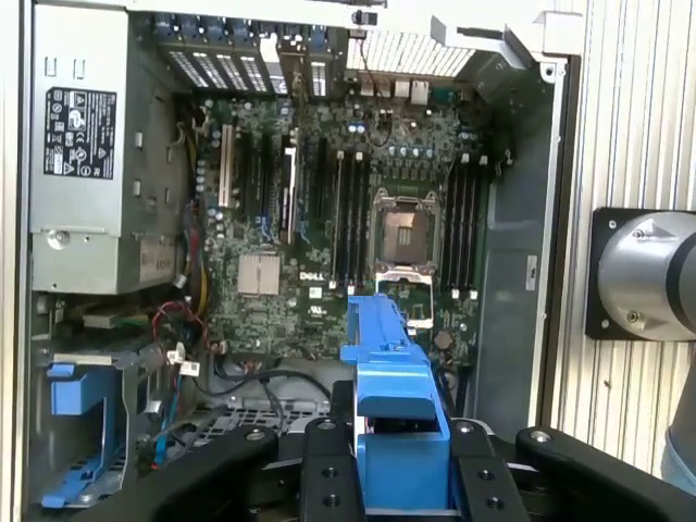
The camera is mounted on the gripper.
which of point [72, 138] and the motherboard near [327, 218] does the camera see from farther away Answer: The motherboard near [327, 218]
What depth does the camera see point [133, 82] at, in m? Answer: 0.330 m
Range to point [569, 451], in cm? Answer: 10.2 cm
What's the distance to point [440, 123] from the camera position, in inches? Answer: 18.9 in
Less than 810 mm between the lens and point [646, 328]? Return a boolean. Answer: True
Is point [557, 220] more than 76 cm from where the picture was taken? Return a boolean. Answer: False
